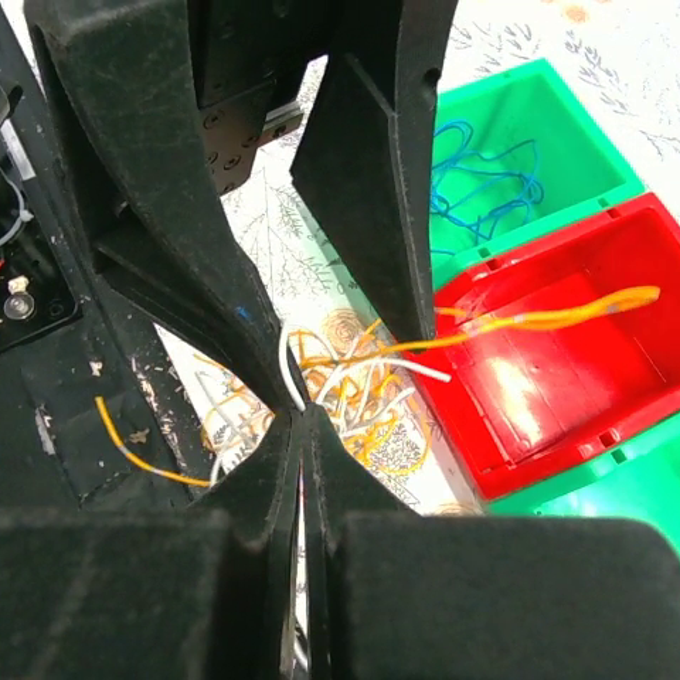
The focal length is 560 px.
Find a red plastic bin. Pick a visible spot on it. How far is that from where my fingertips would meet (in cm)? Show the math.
Where the fingertips would meet: at (302, 418), depth ~ 14.9 cm
Red plastic bin: at (536, 403), depth ~ 37.3 cm
Forward = object depth - fingertip depth = 37.3 - 14.9 = 22.4 cm
Right of the fingertips ~ 15.5 cm
Down from the fingertips ~ 1.9 cm
Total distance = sqrt(forward**2 + right**2 + down**2) = sqrt(22.4**2 + 15.5**2 + 1.9**2) = 27.3 cm
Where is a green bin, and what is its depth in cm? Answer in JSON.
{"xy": [520, 105], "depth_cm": 39.6}
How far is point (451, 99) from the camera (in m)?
0.364
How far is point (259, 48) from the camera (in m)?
0.127
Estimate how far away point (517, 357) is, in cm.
38.4
